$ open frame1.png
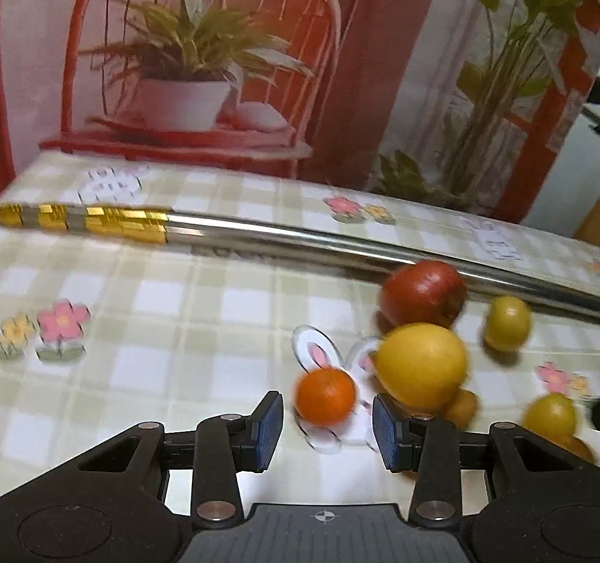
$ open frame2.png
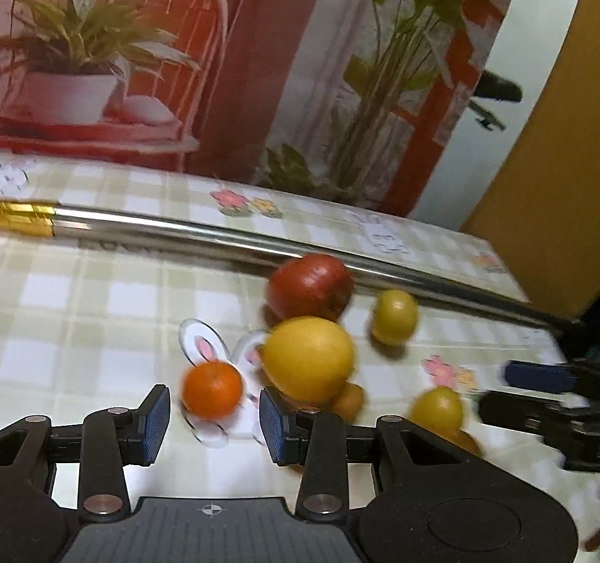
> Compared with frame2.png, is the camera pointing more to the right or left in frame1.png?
left
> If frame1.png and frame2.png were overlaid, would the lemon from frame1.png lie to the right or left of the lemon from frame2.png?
right
